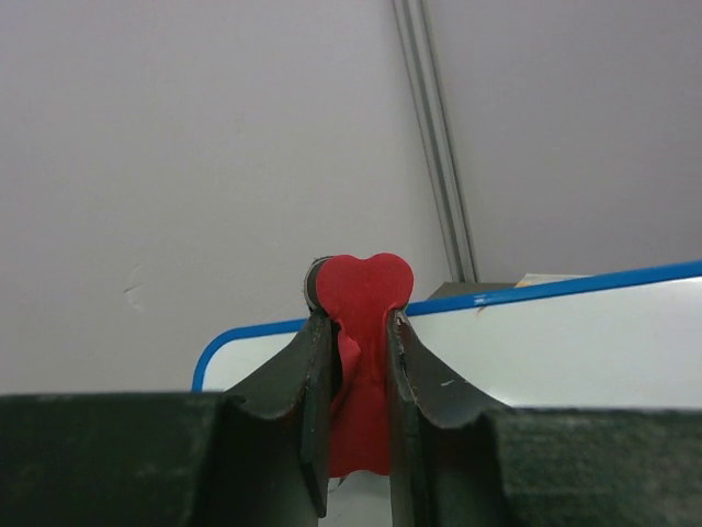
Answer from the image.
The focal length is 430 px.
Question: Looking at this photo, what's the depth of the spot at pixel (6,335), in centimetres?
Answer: I'd estimate 23.6 centimetres.

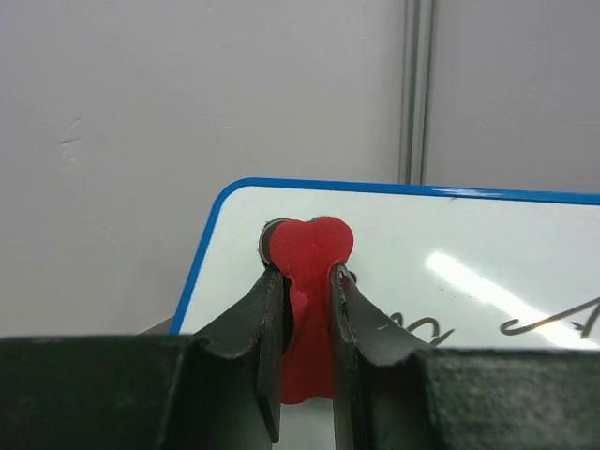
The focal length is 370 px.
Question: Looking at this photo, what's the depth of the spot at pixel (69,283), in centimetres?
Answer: I'd estimate 28.2 centimetres.

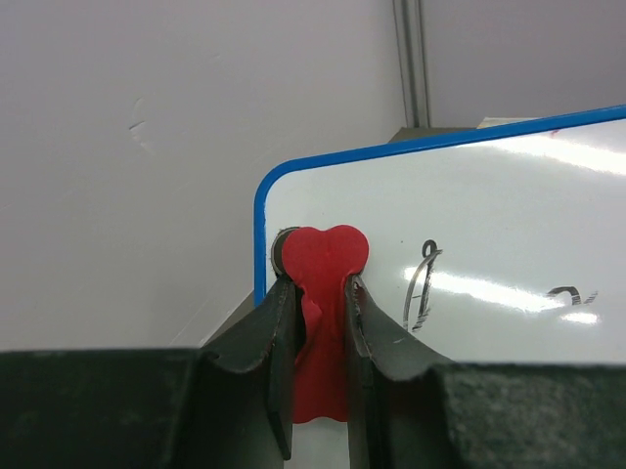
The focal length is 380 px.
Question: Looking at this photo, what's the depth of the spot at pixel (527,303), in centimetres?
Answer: I'd estimate 13.6 centimetres.

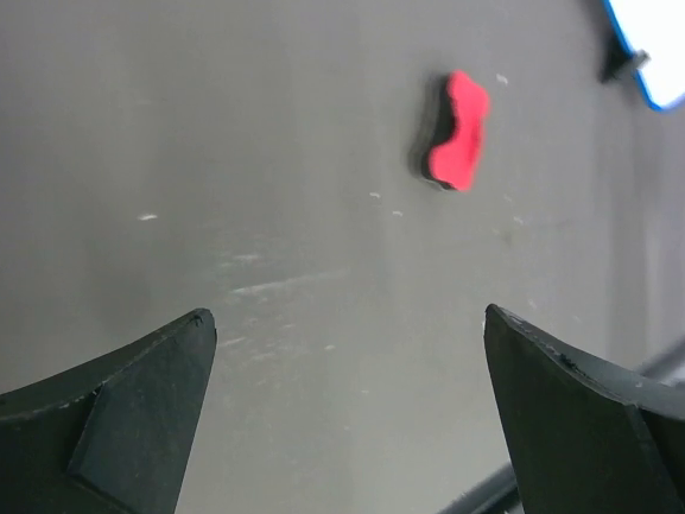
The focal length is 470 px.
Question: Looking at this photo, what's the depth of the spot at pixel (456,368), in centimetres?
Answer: I'd estimate 32.7 centimetres.

